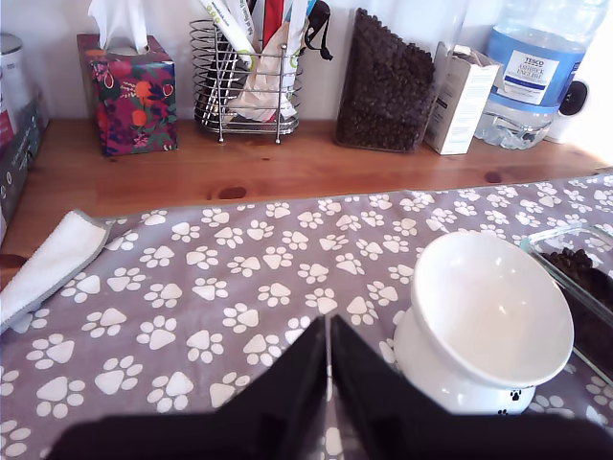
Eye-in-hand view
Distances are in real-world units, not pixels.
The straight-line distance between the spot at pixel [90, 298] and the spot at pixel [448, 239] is 310 mm.
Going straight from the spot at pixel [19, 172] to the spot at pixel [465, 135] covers 623 mm.
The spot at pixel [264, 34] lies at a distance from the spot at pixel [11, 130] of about 318 mm.
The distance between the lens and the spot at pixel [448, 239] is 365 mm.
